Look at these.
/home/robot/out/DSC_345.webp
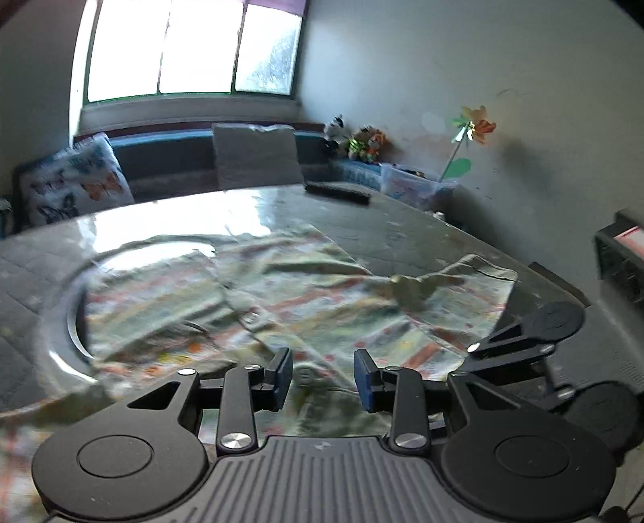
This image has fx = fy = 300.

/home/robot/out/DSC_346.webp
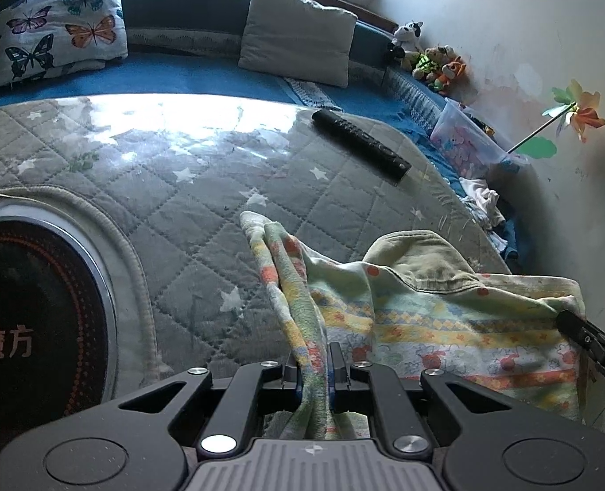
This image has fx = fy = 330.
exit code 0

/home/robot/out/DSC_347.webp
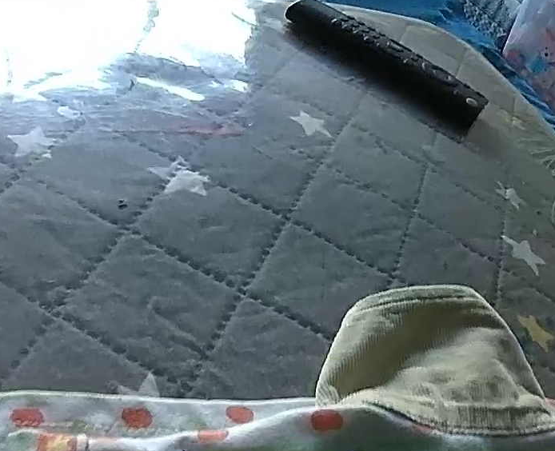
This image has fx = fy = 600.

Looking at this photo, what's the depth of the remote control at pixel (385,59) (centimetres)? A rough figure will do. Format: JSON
{"answer_cm": 43}

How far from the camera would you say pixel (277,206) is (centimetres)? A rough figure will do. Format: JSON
{"answer_cm": 28}

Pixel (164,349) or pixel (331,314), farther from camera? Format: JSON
{"answer": "pixel (331,314)"}

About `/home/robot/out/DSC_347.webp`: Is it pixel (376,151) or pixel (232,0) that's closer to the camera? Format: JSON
{"answer": "pixel (376,151)"}

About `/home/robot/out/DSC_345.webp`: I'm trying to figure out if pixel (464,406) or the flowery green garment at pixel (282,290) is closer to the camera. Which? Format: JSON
{"answer": "pixel (464,406)"}

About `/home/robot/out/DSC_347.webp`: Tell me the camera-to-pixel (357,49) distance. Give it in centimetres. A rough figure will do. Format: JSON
{"answer_cm": 43}

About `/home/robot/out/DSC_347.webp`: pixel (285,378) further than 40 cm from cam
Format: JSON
{"answer": false}

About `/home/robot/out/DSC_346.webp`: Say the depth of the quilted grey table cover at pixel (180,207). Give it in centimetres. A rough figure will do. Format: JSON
{"answer_cm": 28}

